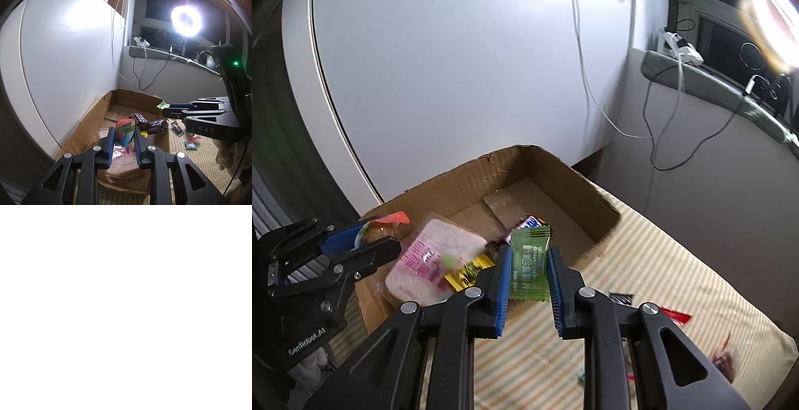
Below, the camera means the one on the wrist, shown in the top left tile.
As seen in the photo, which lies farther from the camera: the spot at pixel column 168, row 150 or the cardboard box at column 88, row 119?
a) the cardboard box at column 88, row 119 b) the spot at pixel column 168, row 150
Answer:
a) the cardboard box at column 88, row 119
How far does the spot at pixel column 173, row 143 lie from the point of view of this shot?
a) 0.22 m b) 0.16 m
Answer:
a) 0.22 m
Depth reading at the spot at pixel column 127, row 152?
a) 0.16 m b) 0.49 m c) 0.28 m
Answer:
a) 0.16 m
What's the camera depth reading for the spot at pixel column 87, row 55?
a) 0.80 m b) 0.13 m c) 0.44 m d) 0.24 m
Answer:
d) 0.24 m
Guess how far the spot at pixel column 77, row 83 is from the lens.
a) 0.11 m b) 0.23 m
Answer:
b) 0.23 m
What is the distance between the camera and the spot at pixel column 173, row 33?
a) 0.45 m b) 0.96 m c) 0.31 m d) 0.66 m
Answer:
b) 0.96 m
